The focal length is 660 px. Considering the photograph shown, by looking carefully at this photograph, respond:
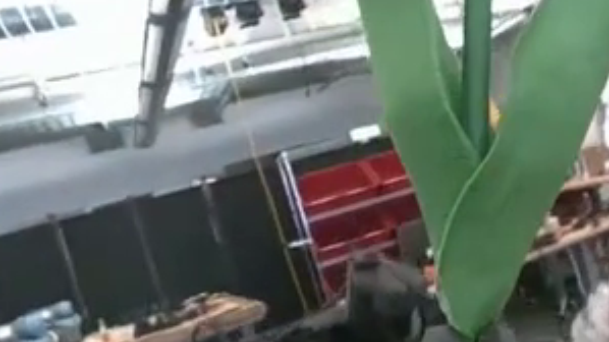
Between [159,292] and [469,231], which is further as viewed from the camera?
[159,292]

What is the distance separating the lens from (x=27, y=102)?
4.425 metres

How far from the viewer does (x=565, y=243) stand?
3.254 meters

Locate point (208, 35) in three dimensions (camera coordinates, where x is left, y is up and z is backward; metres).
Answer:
(0.606, 0.884, -4.596)

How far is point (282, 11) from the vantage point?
15.090 ft

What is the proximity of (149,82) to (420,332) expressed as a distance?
3.818 meters

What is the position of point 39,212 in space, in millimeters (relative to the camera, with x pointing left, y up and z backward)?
(1662, -281, -4457)

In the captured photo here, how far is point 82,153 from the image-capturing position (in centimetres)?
455.3

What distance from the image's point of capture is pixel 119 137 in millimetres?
4588

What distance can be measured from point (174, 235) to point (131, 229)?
10.17 inches

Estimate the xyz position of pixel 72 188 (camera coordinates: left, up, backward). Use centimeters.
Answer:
(147.3, -12.7, -450.4)

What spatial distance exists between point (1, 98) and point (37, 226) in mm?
823

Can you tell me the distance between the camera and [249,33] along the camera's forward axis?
4596 millimetres

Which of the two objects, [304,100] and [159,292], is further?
[304,100]

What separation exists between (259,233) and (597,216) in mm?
2163

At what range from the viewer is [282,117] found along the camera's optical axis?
4658 millimetres

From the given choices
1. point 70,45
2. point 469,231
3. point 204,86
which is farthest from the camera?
point 204,86

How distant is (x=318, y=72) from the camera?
4.702m

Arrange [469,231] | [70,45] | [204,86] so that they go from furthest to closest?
[204,86] → [70,45] → [469,231]

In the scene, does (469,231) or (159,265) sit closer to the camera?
(469,231)

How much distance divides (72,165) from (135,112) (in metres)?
0.533

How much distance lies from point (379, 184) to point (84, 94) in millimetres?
1966

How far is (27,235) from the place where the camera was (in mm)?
4214
